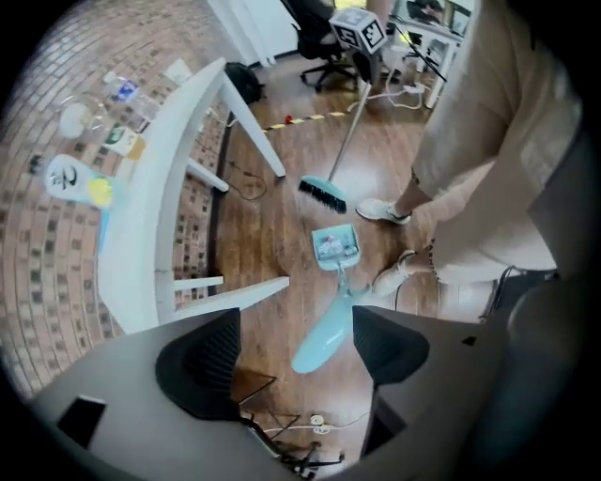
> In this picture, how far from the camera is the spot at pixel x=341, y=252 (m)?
0.765 m.
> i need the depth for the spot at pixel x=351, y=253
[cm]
74.8 cm.
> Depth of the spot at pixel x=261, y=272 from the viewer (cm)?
86.5 cm.
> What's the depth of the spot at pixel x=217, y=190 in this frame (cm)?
102.4 cm.
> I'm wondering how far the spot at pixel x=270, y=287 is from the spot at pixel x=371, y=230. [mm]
609 mm.
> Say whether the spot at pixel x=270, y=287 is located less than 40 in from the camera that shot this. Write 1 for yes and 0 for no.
1
